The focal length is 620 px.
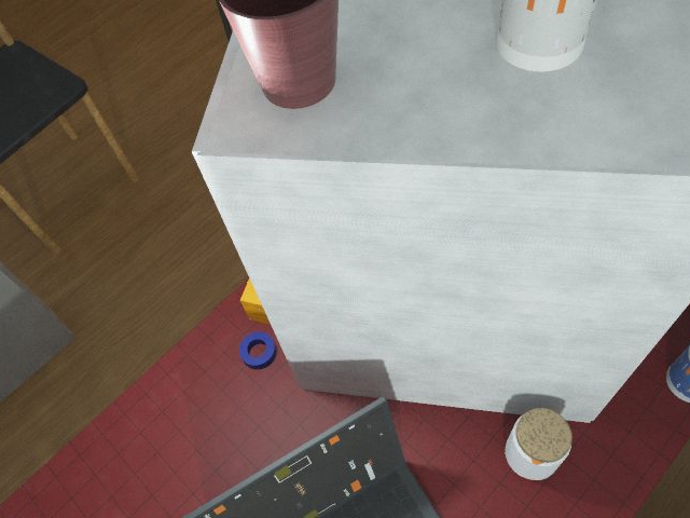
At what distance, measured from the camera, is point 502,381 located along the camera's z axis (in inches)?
32.56

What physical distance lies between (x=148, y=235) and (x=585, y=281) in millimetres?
1796

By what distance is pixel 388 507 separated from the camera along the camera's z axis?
0.866 meters

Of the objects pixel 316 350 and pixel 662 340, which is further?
pixel 662 340

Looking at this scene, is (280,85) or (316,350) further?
(316,350)

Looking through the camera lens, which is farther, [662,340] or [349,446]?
[662,340]

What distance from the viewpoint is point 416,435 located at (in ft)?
3.041

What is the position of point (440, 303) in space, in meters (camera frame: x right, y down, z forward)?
(0.101, 0.047, 0.664)

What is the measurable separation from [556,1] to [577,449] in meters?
0.657

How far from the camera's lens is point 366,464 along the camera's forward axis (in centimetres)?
83.9

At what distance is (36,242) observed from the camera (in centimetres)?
216.5

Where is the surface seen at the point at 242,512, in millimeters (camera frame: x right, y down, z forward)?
(-126, 309, 756)

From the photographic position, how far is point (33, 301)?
5.675 feet

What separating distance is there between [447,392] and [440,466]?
0.359ft

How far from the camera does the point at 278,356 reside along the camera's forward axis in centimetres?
101.2

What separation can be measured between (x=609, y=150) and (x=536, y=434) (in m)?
0.460

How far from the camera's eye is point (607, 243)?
52.9cm

